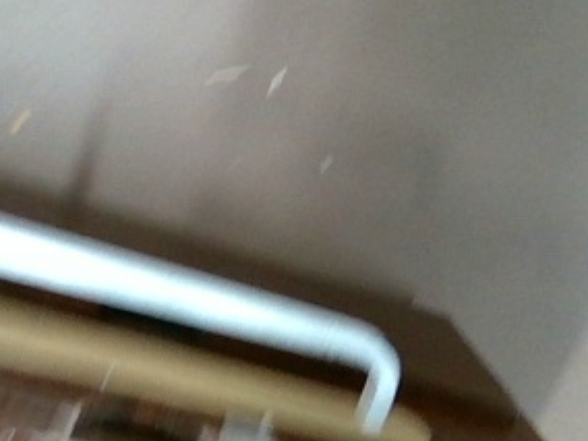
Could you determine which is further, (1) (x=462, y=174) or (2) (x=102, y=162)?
(1) (x=462, y=174)

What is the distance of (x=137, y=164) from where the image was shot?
1.295 ft

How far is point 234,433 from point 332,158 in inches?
7.84

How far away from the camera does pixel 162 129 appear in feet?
1.288

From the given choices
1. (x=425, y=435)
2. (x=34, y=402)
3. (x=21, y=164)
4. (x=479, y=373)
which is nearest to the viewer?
(x=34, y=402)

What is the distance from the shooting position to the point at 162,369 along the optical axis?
254mm

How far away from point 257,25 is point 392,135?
86 mm

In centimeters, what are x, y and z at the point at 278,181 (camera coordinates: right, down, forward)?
(-0.8, -1.9, 40.9)

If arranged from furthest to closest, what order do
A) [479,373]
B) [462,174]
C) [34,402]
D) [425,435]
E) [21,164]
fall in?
[462,174] > [21,164] > [479,373] > [425,435] > [34,402]

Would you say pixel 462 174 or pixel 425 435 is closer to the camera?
pixel 425 435

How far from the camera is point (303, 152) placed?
0.407 m

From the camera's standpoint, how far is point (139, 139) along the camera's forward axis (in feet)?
1.286

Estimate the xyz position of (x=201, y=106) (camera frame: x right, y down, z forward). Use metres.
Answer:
(-0.045, -0.054, 0.393)

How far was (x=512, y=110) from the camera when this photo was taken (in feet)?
1.374

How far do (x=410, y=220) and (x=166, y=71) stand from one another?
0.146 metres

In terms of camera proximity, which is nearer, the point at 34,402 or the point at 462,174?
the point at 34,402

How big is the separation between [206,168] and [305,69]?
0.221 ft

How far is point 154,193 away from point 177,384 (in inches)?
6.53

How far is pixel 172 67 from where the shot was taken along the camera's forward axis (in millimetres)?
385

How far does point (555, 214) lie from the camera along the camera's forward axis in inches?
17.30

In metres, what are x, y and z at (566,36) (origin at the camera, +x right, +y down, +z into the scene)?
(0.133, -0.089, 0.413)

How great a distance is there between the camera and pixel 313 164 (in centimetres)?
41.0

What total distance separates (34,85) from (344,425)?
22.1 centimetres
